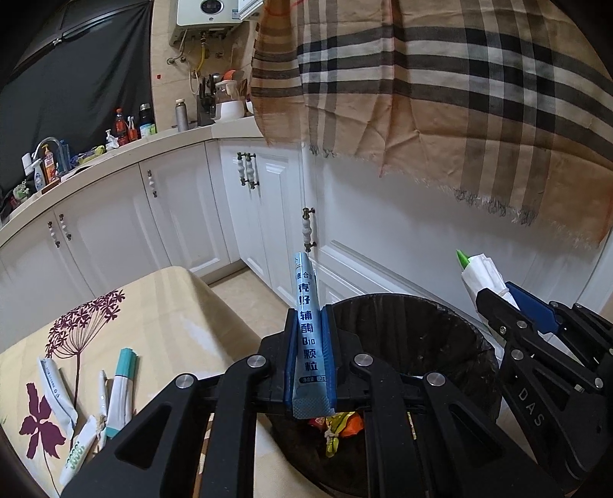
Looking at the point at column 349, row 286 and the point at column 199, row 273, the one further back is the point at column 199, row 273.
The 3D distance between the point at column 394, row 118 and the point at column 424, row 298 comes to 246 mm.
The point at column 199, row 273 lies at a distance from the point at column 349, row 286 of about 851 mm.
